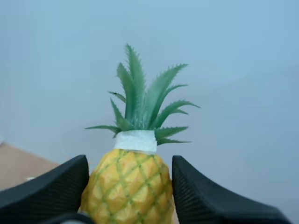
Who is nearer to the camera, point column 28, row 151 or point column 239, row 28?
Point column 239, row 28

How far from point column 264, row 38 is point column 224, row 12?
0.054 meters

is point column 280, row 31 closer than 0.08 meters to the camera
No

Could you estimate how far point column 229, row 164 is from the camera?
0.314 meters

